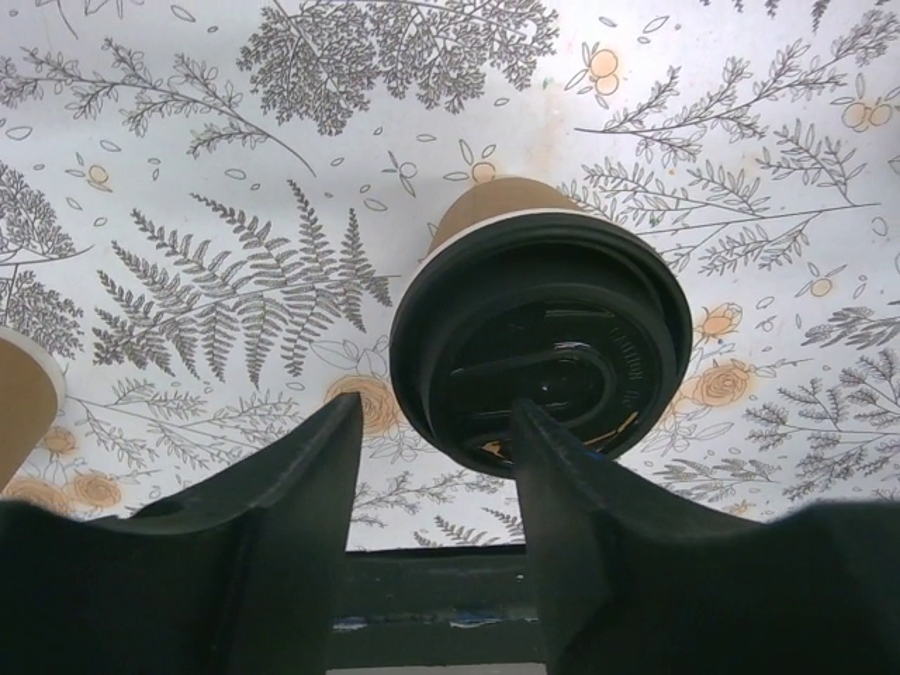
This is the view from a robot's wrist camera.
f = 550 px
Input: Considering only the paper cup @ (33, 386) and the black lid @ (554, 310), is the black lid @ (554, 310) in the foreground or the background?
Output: the foreground
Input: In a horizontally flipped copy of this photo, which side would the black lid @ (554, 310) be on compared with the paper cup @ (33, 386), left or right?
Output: left
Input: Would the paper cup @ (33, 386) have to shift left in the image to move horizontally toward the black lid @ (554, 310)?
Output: no
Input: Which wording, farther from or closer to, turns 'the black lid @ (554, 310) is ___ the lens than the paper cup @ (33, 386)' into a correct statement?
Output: closer to
